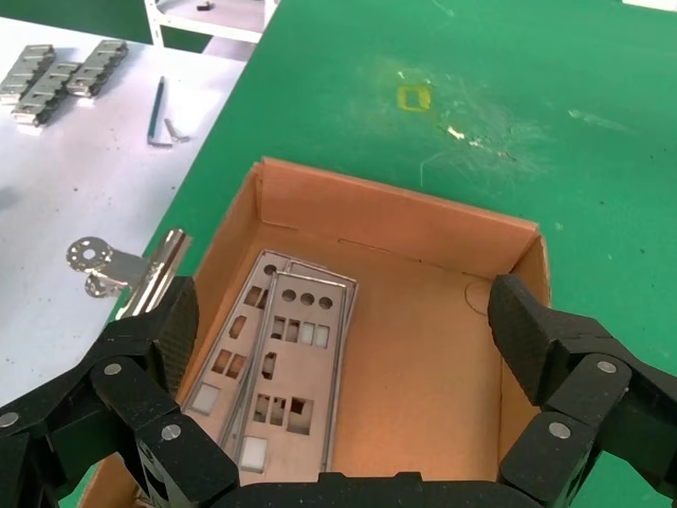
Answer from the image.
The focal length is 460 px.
- Give me the direct distance from the plates @ (284, 340) to the box @ (389, 212). Round it.
- 10 cm
- what is distance of the box @ (389, 212) to the camera
Round it.
- 30 cm
- How far is the plates @ (284, 340) from where the picture was taken? Round it.
- 27 cm
- Camera-to-spot at (549, 367) range? Round it.
- 13 cm
- Of the spot at (643, 60) and the spot at (111, 199), which has the smaller depth?
- the spot at (111, 199)
